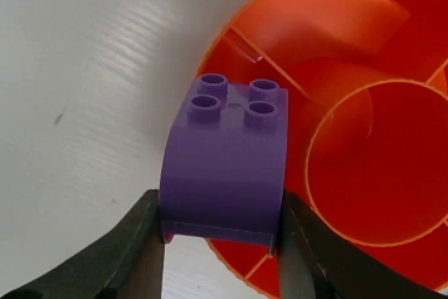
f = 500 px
Prompt: Between the orange container at <378, 52> and the small purple plastic brick at <222, 186>, which is nearer the lens?
Response: The small purple plastic brick

Prompt: Is the small purple plastic brick at <222, 186> more than 0.8 inches wide, edge to edge?
Response: Yes

Prompt: If you measured straight from the small purple plastic brick at <222, 186> to the orange container at <378, 52> with a ruler, what would you get in inches?
Response: 6.3 inches

